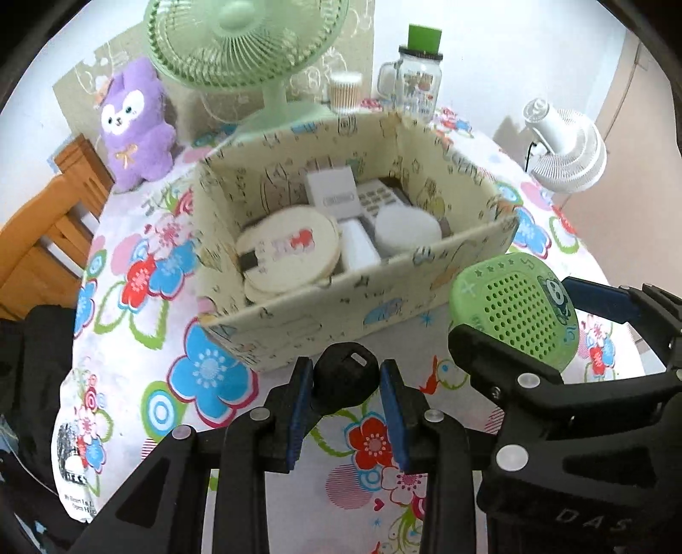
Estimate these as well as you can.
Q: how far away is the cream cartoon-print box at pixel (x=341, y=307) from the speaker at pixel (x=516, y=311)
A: 8.7 cm
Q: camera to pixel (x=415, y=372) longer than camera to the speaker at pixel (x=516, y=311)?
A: yes
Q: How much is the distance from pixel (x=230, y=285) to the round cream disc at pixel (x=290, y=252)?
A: 4.8 cm
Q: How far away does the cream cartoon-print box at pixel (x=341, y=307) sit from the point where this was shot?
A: 12.6 cm
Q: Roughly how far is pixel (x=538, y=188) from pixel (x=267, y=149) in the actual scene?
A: 39.7 cm
